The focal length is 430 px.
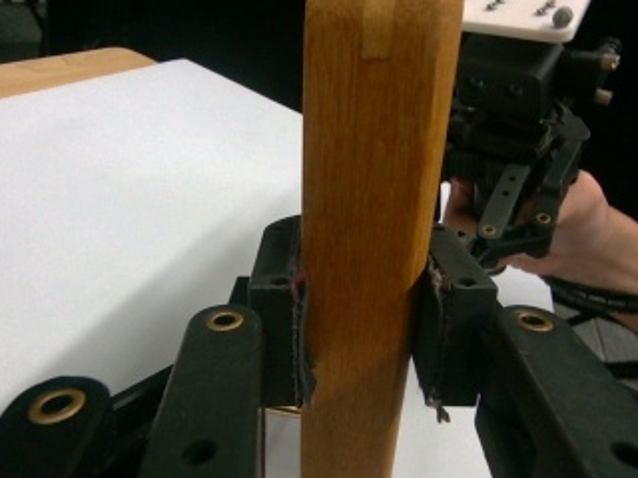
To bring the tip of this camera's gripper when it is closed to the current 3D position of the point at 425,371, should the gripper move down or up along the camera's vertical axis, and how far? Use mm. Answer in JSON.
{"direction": "down", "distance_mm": 23}

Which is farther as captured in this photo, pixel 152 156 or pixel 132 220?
pixel 152 156

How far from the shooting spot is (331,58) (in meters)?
0.068

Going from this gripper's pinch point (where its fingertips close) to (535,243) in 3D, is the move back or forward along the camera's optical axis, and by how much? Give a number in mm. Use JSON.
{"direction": "forward", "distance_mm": 78}

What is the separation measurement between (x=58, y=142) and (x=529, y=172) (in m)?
0.334

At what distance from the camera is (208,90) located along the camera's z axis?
1.663 ft

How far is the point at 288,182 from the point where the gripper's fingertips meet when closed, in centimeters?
29.9

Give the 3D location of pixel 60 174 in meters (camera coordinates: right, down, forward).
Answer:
(-0.186, -0.047, 0.307)

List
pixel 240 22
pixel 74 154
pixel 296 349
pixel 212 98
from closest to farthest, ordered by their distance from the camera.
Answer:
pixel 296 349, pixel 74 154, pixel 212 98, pixel 240 22

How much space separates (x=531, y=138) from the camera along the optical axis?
0.695 ft

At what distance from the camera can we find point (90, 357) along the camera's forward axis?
0.211 m

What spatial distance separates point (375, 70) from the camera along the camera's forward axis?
6.7 cm

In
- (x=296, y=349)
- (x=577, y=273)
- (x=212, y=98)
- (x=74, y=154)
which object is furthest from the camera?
(x=212, y=98)

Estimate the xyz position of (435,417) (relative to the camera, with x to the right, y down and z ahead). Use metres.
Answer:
(0.068, 0.104, 0.251)

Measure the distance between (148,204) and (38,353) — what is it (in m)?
0.137

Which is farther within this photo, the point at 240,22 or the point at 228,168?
the point at 240,22

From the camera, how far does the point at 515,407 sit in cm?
6.6

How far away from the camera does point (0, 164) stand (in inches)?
11.62

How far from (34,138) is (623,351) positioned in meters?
1.850

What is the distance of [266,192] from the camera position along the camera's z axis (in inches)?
14.88

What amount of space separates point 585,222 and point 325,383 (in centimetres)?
21.3

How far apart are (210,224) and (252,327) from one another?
261 millimetres

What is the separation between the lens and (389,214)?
7.6 centimetres

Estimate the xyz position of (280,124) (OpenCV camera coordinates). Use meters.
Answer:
(-0.045, -0.132, 0.498)

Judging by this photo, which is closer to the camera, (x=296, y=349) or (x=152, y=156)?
(x=296, y=349)

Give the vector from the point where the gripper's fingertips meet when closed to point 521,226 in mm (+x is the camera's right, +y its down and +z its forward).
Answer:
(81, -8, 81)

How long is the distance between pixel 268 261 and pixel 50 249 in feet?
0.737
